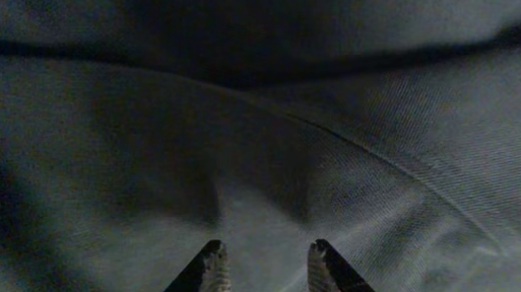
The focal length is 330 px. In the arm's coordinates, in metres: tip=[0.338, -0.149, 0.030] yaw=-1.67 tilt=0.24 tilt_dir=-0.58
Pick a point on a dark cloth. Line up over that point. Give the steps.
Dark cloth: pixel (267, 104)
Going straight down, the gripper lands at: (257, 210)
Offset right in the picture ≈ 0.004 m
Offset up in the picture ≈ 0.040 m
Picture right, in the arm's axes = (cos(yaw), sin(yaw)) = (cos(-1.67), sin(-1.67)) = (-0.099, -0.995)
Picture up, in the arm's axes = (-sin(yaw), cos(yaw)) = (0.995, -0.099)
Move = offset right * picture right + offset up * picture up = 0.004 * (-0.099, -0.995) + 0.040 * (0.995, -0.099) = (0.039, -0.008) m
Goal = tip + move = (0.338, -0.149) + (0.039, -0.008) = (0.377, -0.157) m
Length of the move = sqrt(0.039^2 + (-0.008)^2) = 0.040 m
Lined up to begin with (within 0.02 m)? 0.040 >= 0.02, so no
